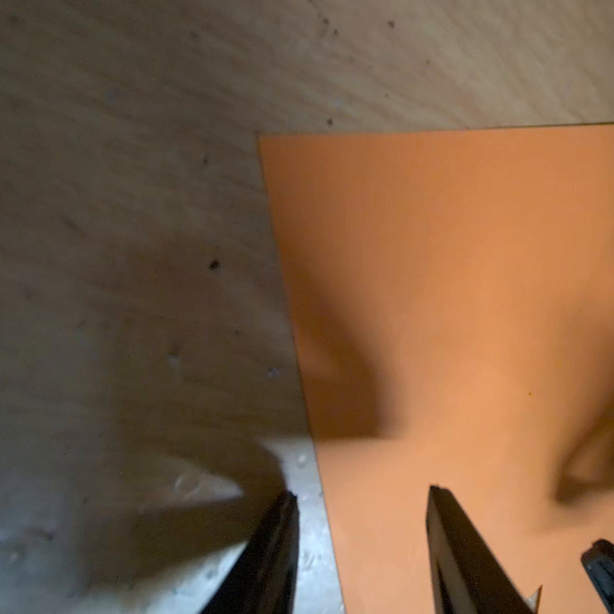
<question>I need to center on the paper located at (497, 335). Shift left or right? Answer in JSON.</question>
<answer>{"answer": "right"}</answer>
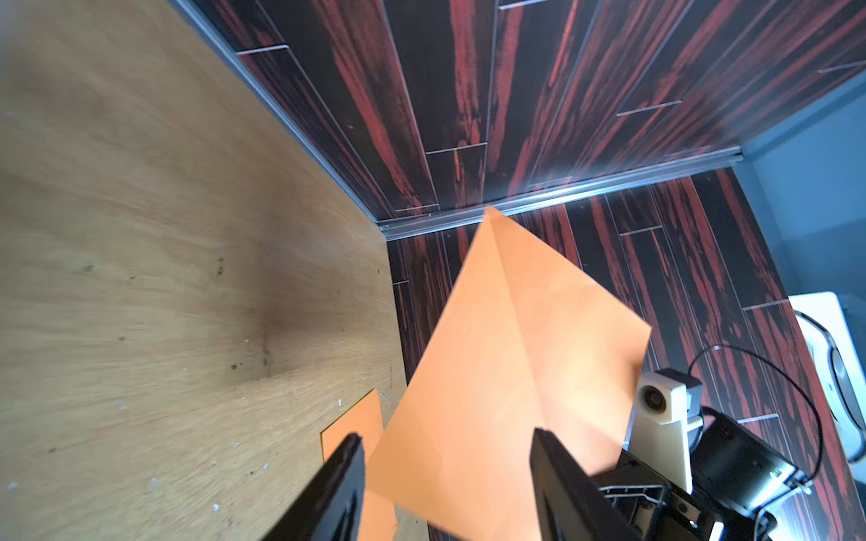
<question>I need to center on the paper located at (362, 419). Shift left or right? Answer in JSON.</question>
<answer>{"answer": "left"}</answer>
